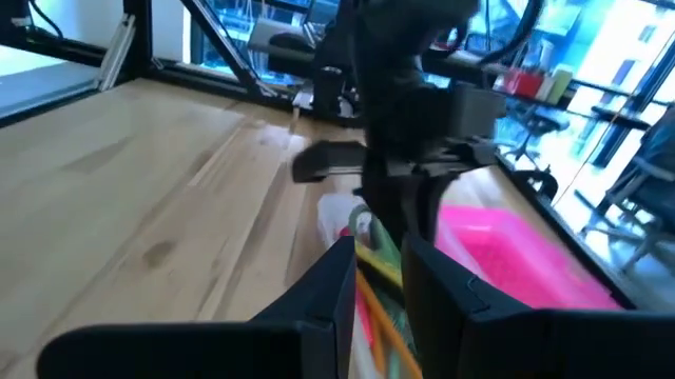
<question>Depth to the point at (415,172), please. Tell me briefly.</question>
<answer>That's 263 mm.</answer>
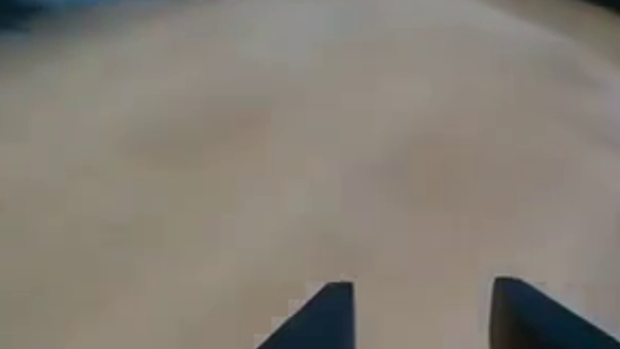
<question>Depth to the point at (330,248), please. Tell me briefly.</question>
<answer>That's 290 mm.</answer>
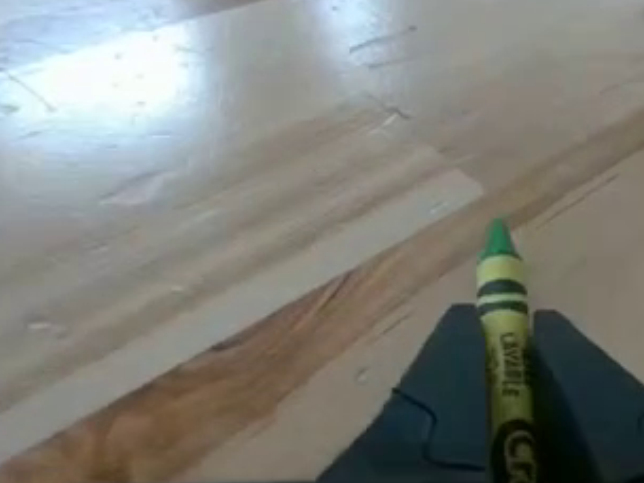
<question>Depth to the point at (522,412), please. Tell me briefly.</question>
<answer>That's 88 mm.</answer>
